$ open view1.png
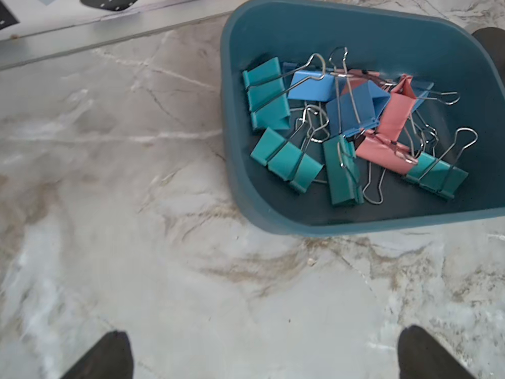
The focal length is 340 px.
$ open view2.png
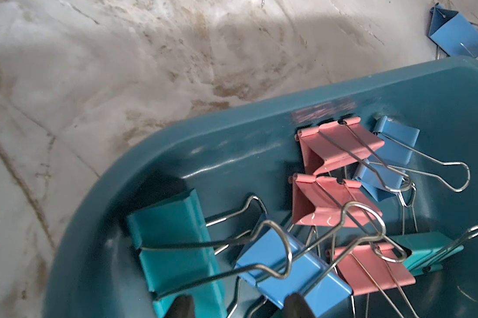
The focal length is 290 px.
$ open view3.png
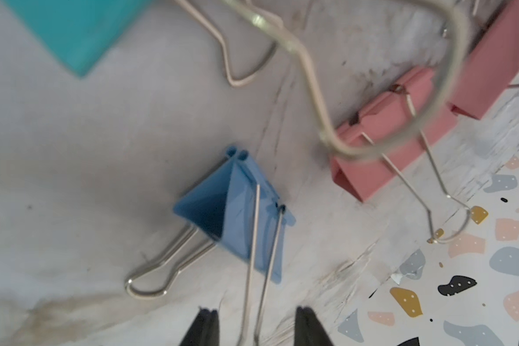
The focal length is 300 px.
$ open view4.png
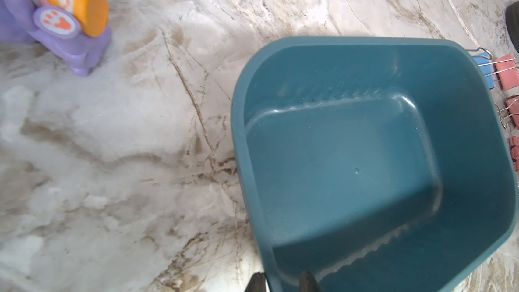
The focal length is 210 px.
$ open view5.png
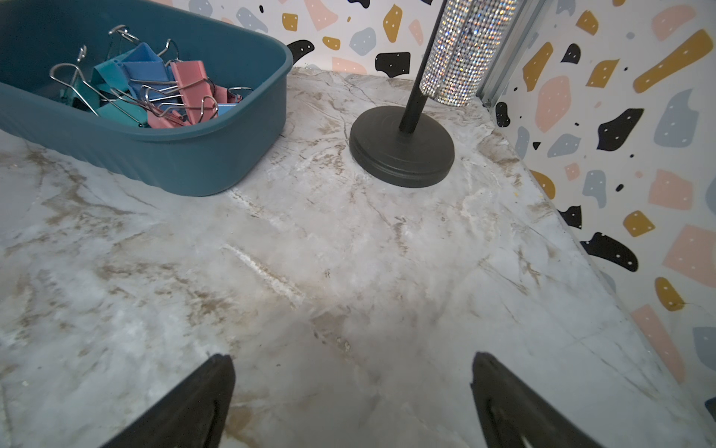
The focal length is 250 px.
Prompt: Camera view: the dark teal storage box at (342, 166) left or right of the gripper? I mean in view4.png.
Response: right

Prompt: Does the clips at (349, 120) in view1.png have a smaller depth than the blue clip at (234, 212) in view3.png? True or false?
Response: false

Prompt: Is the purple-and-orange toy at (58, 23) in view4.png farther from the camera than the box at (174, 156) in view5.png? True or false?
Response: false

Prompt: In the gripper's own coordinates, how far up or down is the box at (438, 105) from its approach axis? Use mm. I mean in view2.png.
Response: up 23

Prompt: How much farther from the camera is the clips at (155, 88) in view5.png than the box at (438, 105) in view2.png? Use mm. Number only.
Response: 43

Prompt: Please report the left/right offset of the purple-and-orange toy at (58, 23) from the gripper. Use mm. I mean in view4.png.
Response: left 108

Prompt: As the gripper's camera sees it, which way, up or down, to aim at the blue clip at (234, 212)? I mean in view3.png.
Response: up

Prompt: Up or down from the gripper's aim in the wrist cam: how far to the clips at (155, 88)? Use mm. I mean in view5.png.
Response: up 87

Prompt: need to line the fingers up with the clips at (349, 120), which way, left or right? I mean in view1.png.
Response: right

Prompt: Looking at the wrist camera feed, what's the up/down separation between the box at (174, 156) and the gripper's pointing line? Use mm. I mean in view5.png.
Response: up 52

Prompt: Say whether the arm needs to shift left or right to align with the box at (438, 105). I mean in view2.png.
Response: right

